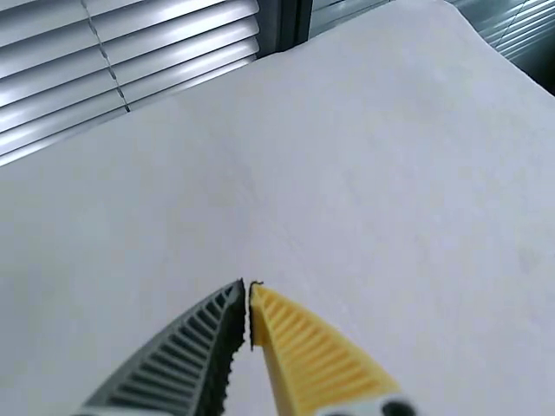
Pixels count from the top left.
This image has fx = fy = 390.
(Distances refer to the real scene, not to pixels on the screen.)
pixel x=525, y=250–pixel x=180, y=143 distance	11 inches.
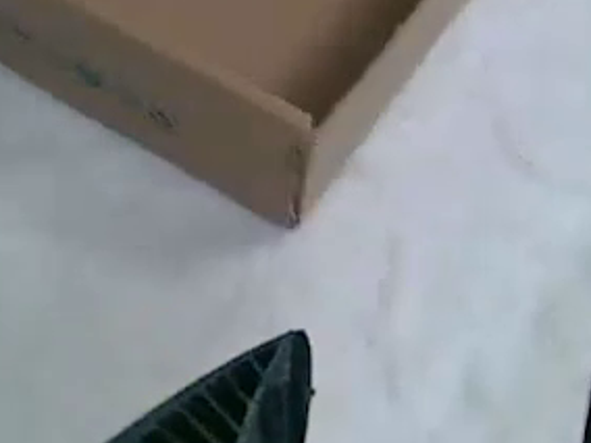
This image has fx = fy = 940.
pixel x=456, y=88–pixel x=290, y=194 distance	3 inches.
